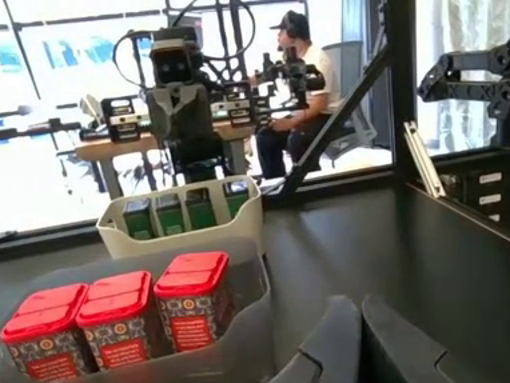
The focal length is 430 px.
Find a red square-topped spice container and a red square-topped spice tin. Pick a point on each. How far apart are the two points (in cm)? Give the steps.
Red square-topped spice container: pixel (42, 339), depth ≈ 30.2 cm
Red square-topped spice tin: pixel (122, 332), depth ≈ 31.1 cm
Difference in the image plane ≈ 5.3 cm
Depth difference = 31.1 - 30.2 = 0.9 cm
Straight-line distance = sqrt(difference in the image plane^2 + depth difference^2) = sqrt(5.3^2 + 0.9^2) = 5.4 cm
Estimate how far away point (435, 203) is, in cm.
73.3
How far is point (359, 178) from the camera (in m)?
0.875
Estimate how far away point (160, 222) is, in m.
0.590
